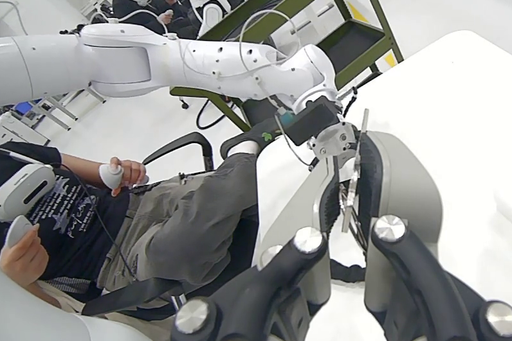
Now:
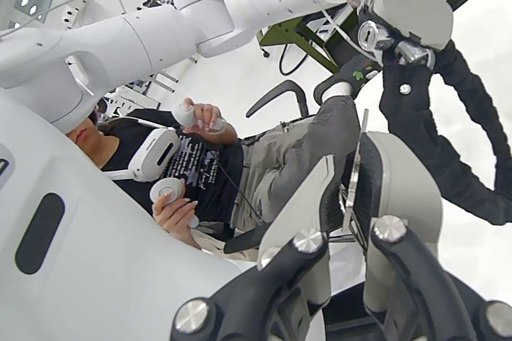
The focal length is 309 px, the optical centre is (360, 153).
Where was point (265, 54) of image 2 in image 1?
[184, 106]
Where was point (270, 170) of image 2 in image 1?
[156, 223]
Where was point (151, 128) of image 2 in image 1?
[24, 162]
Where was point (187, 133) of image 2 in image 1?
[67, 173]
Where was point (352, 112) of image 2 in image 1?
[253, 168]
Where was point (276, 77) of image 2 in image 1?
[189, 129]
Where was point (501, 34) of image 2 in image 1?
[385, 116]
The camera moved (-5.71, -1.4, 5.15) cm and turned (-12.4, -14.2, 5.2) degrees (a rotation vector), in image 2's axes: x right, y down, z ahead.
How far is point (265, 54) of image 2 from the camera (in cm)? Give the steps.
Match in image 1: (184, 106)
Lens distortion: small
Corrected for the turn = (184, 106) rotated by (12.4, 14.2, -5.2) degrees = (263, 55)
Shift in x = 263 − 265 = -2 px, too small to triangulate
Depth by eye ≈ 305.3 cm
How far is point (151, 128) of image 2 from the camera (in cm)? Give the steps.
Match in image 1: (24, 162)
Lens distortion: too large to triangulate
Depth by eye ≈ 83.4 cm
